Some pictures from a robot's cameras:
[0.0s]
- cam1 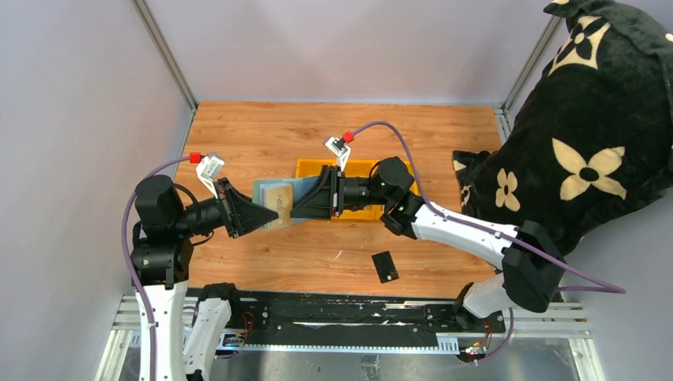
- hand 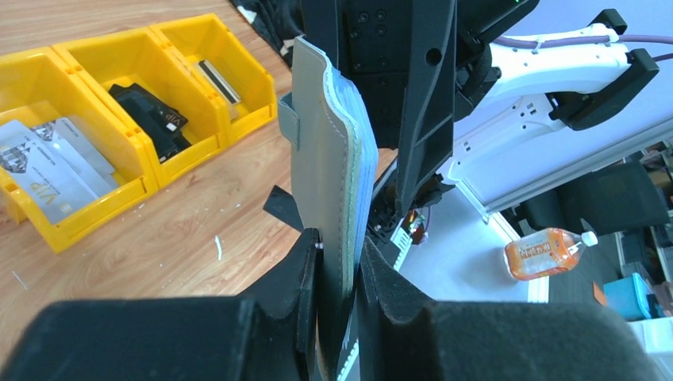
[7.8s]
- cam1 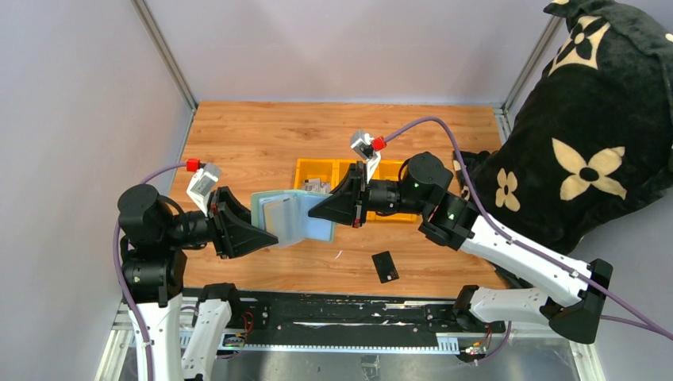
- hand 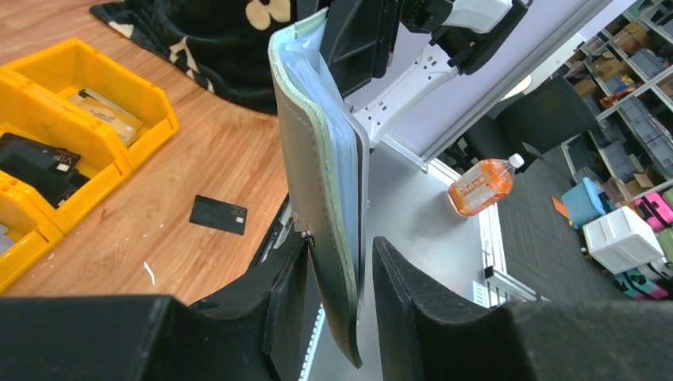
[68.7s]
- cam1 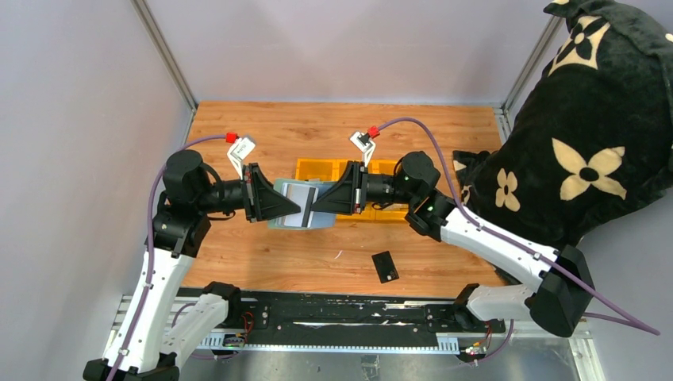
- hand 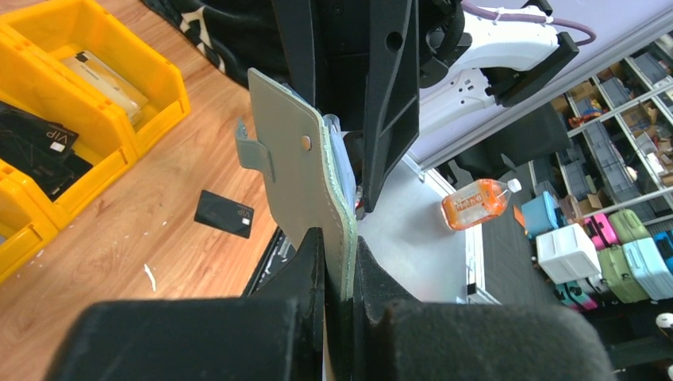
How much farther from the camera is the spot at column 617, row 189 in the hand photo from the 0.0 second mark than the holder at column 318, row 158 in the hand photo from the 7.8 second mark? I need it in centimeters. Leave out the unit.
216.6
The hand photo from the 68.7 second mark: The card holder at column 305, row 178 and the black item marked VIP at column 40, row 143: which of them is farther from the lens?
black item marked VIP
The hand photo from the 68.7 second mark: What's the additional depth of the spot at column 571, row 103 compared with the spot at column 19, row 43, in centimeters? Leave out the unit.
505.1
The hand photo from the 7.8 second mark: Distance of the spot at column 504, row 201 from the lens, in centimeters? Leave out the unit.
308.8
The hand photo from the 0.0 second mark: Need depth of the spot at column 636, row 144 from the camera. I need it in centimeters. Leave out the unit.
70.3
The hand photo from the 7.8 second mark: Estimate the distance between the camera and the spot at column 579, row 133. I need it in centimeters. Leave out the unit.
219.4
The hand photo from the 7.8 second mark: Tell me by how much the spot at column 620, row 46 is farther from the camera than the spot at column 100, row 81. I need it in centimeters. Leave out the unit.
433.1
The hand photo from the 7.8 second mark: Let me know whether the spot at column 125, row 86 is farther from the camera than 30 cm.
Yes
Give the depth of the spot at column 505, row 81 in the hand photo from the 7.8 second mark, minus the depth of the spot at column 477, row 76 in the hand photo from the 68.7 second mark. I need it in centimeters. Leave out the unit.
29.6
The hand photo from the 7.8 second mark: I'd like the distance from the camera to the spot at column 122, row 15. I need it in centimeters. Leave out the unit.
65.8
